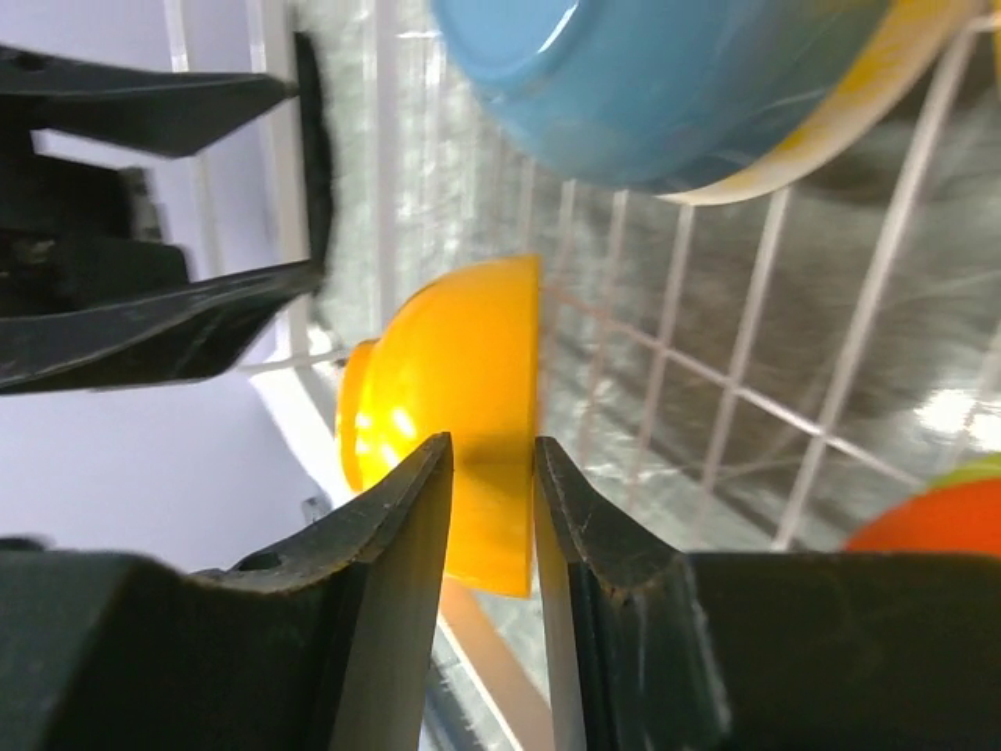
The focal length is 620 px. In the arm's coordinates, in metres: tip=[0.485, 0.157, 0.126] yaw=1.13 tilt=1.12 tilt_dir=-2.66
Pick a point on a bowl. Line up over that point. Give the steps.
Bowl: pixel (454, 363)
Going straight down, the gripper lands at: (512, 443)
Offset right in the image ≈ -0.022 m
Offset up in the image ≈ 0.015 m
Image right, in the arm's axes = (cos(yaw), sin(yaw)) = (cos(1.13), sin(1.13)) = (0.427, 0.904)
Image up, in the arm's axes = (-sin(yaw), cos(yaw)) = (-0.904, 0.427)
Move = offset right × image right + offset up × image up = -0.022 × (0.427, 0.904) + 0.015 × (-0.904, 0.427) = (-0.023, -0.013) m
Target = tip + move = (0.485, 0.157) + (-0.023, -0.013) = (0.462, 0.144) m
Length of the move = √((-0.023)² + (-0.013)²) = 0.026 m
Lined up to begin with (within 0.02 m)? 0.026 ≥ 0.02, so no
